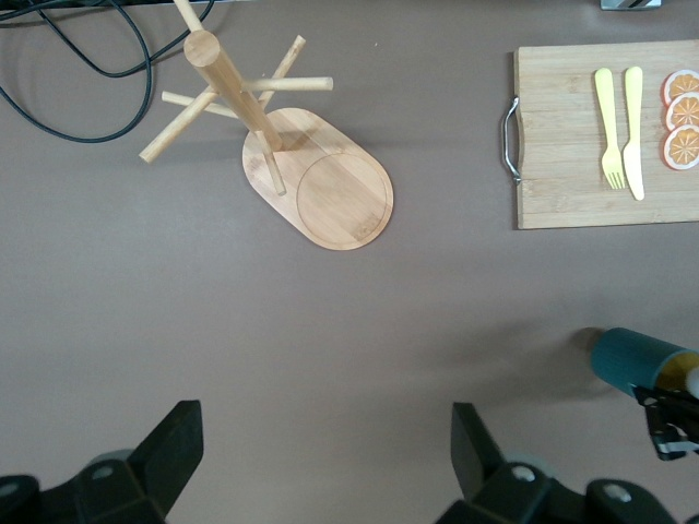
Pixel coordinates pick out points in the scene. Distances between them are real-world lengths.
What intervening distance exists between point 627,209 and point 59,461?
0.860 m

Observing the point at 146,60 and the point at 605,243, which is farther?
the point at 605,243

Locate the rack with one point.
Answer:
[329, 186]

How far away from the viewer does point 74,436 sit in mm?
587

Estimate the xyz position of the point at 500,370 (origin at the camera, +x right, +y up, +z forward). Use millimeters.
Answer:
(209, -147, 596)

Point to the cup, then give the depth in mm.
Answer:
(639, 358), 497 mm

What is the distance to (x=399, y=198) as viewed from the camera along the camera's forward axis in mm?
577

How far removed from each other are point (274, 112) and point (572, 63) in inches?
15.73

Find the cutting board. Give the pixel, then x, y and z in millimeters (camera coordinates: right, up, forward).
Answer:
[568, 153], at (288, 152, 562)

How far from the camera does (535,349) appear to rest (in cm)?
59.5

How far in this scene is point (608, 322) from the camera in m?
0.595

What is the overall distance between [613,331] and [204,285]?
56.2 cm

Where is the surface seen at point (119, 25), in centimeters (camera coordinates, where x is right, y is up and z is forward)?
(-30.9, 31.9, 55.5)

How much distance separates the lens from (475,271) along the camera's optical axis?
1.923ft

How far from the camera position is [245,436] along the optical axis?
1.947ft

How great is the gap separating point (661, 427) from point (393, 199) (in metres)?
0.389

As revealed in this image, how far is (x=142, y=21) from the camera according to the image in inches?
21.85

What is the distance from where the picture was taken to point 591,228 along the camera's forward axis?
23.07 inches

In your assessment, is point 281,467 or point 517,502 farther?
point 281,467

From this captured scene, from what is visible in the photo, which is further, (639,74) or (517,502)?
(639,74)
